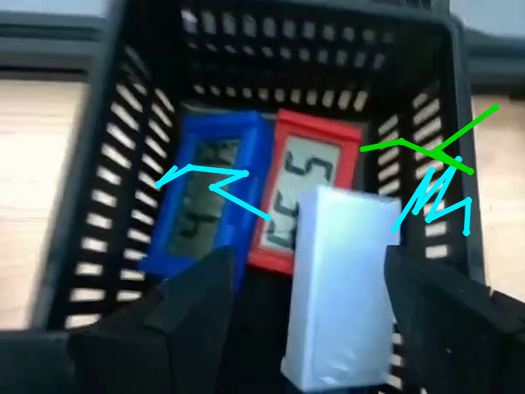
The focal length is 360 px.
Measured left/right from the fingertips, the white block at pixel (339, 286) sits 1.0 centimetres right.
